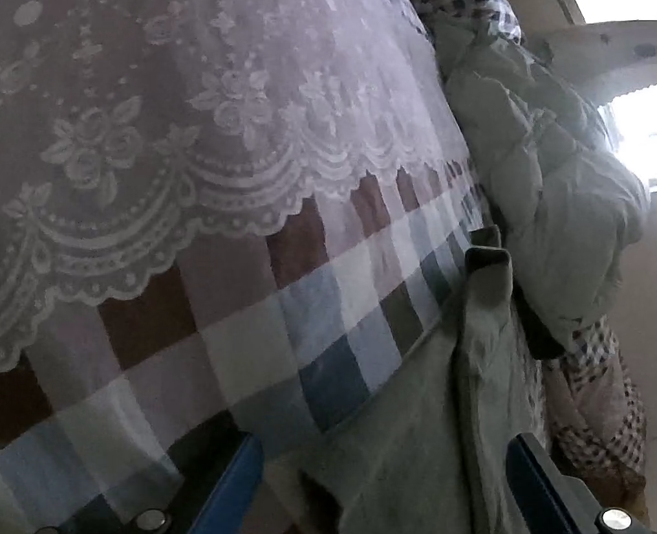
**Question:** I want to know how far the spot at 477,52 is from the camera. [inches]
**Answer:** around 26.3 in

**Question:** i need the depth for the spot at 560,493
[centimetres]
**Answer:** around 6.6 cm

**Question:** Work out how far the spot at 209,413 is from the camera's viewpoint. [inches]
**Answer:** around 3.5 in

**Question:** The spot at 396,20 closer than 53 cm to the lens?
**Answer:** yes

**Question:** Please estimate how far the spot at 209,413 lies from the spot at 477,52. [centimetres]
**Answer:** around 80.7 cm

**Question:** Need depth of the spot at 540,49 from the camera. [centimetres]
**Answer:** around 100.3 cm

